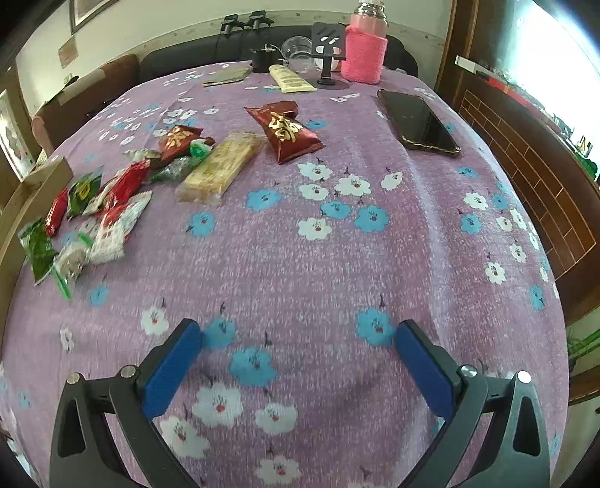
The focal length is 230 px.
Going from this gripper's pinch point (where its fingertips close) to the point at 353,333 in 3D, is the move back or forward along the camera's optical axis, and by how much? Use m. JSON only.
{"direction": "back", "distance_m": 0.019}

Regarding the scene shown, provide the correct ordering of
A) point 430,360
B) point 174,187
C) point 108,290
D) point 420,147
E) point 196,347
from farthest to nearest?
1. point 420,147
2. point 174,187
3. point 108,290
4. point 196,347
5. point 430,360

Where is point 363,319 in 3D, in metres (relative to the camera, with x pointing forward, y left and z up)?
(0.114, -0.034, -0.034)

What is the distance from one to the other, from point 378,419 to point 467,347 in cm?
6.5

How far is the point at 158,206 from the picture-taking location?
0.161 m

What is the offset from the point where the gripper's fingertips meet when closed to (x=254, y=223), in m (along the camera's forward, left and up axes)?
(0.021, 0.031, 0.056)

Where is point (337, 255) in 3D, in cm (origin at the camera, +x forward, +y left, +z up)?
(13.6, -2.3, -0.1)

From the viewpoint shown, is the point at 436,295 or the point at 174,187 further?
the point at 174,187

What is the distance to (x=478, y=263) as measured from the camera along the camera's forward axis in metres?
0.124

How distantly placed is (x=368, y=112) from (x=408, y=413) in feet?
0.992

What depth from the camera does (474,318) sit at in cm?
10.6

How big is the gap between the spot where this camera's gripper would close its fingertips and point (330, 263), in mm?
36

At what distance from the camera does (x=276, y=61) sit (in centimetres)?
36.5

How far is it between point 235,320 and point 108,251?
105 millimetres

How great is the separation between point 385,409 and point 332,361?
0.123ft

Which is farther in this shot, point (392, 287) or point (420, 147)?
point (420, 147)

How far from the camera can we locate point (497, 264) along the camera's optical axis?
12.1 cm

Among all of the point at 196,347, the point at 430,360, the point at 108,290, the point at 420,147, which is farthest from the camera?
the point at 420,147

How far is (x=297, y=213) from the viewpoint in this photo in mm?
155

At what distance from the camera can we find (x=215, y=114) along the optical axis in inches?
9.83

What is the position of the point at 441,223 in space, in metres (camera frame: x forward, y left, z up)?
(0.147, -0.107, 0.022)

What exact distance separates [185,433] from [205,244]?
115 mm

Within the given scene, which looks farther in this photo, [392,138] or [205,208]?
[392,138]

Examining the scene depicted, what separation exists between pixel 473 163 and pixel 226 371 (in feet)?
0.976

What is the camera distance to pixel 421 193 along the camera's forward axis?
16.4cm

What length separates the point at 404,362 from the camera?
100 millimetres

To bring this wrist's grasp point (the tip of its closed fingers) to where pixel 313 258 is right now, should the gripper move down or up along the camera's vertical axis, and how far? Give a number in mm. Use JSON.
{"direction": "up", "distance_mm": 33}
